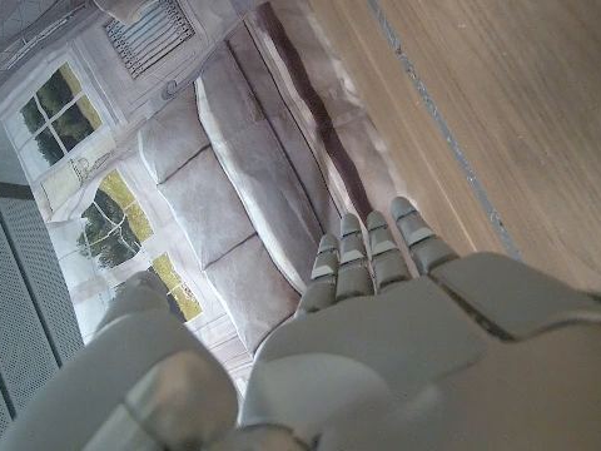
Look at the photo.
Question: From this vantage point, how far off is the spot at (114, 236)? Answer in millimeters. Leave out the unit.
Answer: 722

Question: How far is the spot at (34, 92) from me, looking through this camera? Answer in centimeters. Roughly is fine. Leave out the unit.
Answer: 78

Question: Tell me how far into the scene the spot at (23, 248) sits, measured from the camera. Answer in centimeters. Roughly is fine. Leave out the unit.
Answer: 138

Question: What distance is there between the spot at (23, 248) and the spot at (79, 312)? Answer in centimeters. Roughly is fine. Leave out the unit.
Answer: 100

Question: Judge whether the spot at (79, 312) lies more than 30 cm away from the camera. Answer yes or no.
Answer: Yes.

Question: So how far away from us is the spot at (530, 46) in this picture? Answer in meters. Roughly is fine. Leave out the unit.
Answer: 0.14

